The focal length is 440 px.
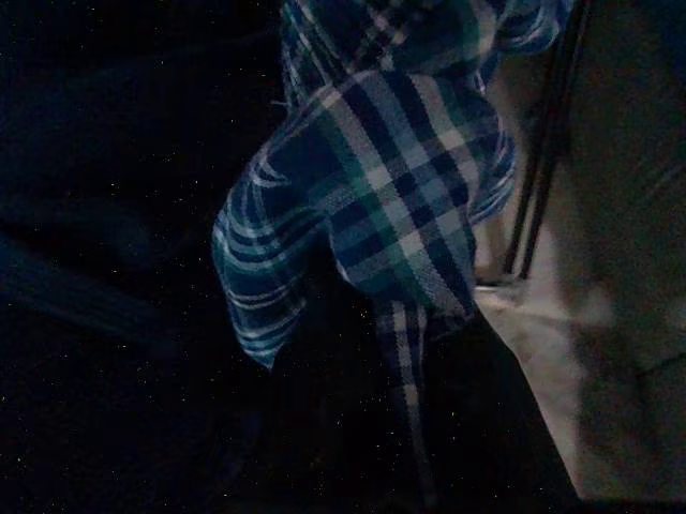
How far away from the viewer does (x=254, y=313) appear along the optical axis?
0.089 m

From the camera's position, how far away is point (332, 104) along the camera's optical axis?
6.0cm

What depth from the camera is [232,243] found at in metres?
0.077

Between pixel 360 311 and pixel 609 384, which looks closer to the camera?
pixel 360 311

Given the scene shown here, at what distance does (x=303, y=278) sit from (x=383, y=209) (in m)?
0.027

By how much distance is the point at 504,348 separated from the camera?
0.066 meters

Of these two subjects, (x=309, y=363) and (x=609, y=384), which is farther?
(x=609, y=384)

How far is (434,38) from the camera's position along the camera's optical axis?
0.211 feet

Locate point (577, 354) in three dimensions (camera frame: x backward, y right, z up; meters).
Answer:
(-0.676, 0.366, -0.161)

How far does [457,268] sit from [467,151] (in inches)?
0.65

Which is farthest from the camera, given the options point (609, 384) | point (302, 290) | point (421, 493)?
point (609, 384)

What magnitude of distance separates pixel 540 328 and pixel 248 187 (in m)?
0.729

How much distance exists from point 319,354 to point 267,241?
0.076 feet

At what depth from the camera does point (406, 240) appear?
0.061 m

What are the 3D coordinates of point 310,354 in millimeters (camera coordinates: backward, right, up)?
(-62, -5, -15)

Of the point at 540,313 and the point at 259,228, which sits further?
the point at 540,313

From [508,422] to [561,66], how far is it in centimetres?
56.7

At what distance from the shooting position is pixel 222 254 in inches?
3.18

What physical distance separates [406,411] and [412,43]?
0.054 metres

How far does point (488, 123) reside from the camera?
0.061 metres

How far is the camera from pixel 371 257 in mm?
63

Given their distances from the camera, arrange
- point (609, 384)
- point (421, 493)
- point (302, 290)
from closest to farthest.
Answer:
1. point (421, 493)
2. point (302, 290)
3. point (609, 384)

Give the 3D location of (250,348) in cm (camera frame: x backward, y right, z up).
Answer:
(-9.4, -2.0, -2.1)
